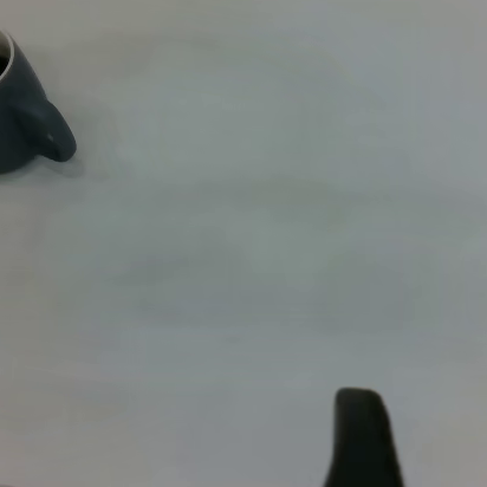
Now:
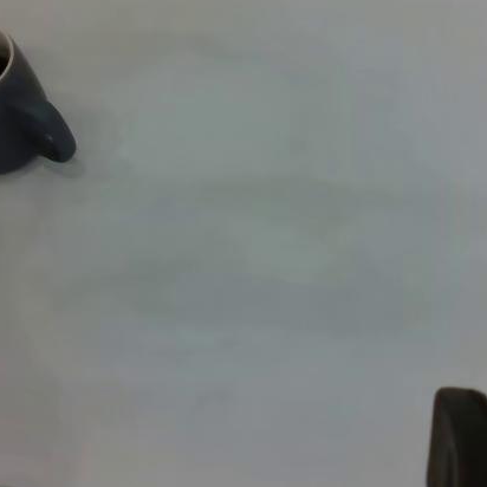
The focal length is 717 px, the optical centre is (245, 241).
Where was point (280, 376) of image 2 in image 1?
[280, 376]
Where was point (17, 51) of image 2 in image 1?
[17, 51]
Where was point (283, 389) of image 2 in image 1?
[283, 389]
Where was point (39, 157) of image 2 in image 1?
[39, 157]
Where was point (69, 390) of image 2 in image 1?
[69, 390]
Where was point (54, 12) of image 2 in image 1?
[55, 11]
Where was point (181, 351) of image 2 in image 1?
[181, 351]
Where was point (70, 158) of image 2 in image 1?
[70, 158]
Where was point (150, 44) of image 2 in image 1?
[151, 43]
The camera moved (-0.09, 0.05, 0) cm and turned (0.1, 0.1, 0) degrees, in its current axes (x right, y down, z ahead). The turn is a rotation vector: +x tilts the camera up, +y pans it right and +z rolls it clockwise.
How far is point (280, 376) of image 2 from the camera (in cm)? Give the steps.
Match in image 1: (280, 376)
Lens distortion: small
Without the rotation = (280, 376) rotated by (-0.1, -0.1, 0) degrees = (279, 377)
Shift in x = 279 - 280 = -1 px, too small to triangulate
Depth ≈ 49.8 cm
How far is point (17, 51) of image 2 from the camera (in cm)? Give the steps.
Match in image 1: (17, 51)
Lens distortion: small
Without the rotation = (17, 51) rotated by (-0.1, -0.1, 0) degrees = (16, 52)
Shift in x = 16 - 17 = -1 px, too small to triangulate
Depth ≈ 51.4 cm
